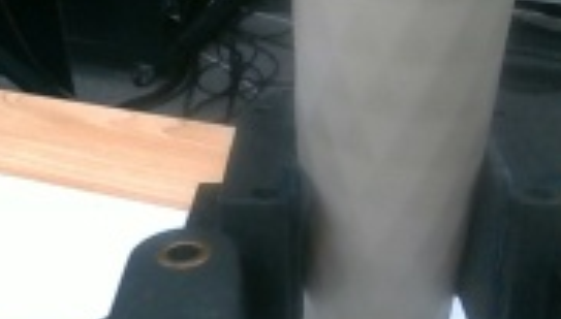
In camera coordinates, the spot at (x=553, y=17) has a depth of 1.782 m.
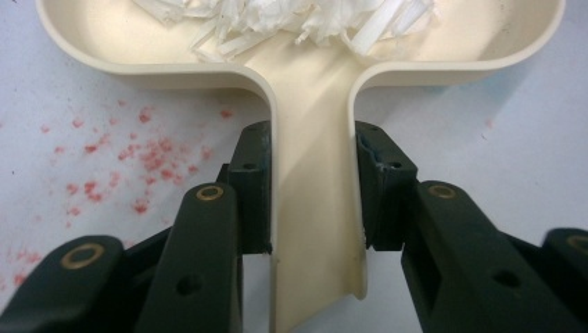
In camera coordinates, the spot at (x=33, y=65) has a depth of 0.121 m.
